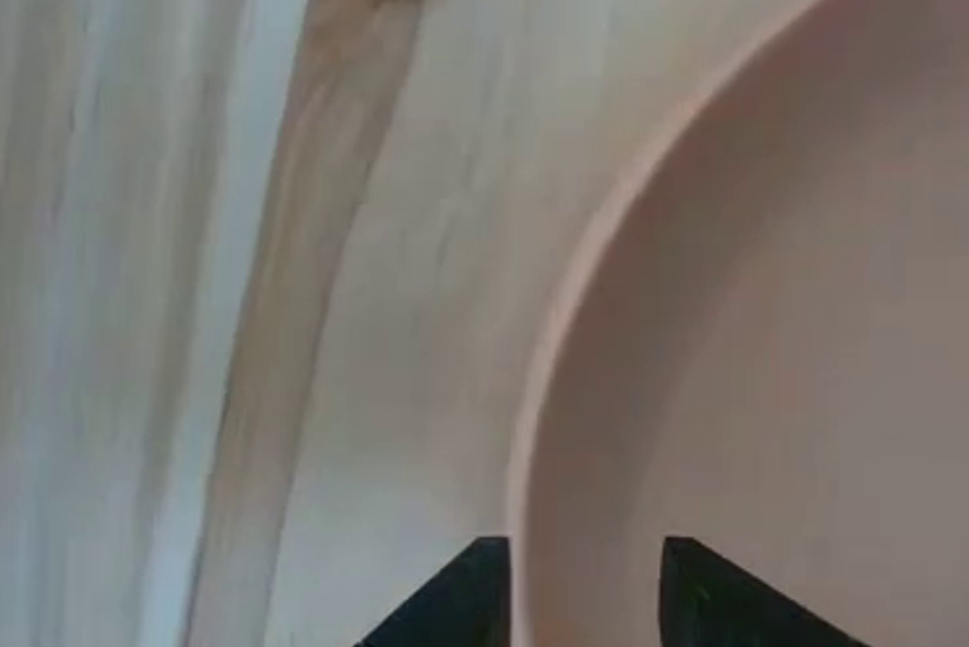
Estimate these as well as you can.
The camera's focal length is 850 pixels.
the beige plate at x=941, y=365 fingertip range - 10.3 cm
